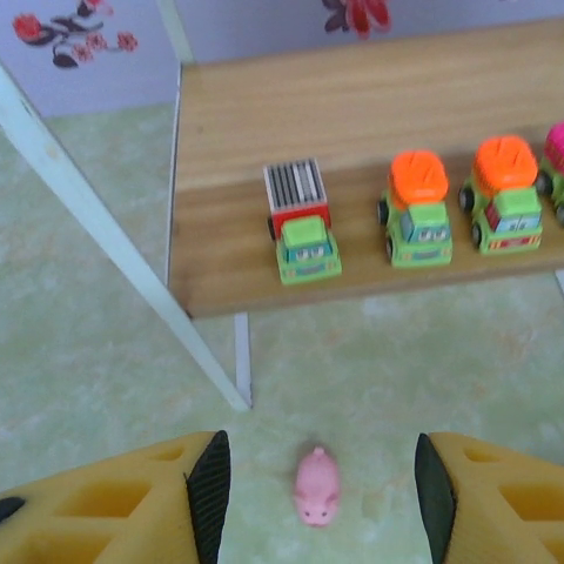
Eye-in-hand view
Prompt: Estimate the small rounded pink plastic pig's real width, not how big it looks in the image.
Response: 2.9 cm

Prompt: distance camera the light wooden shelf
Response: 29.4 cm

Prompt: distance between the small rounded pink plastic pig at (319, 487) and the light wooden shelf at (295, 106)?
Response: 25.0 cm

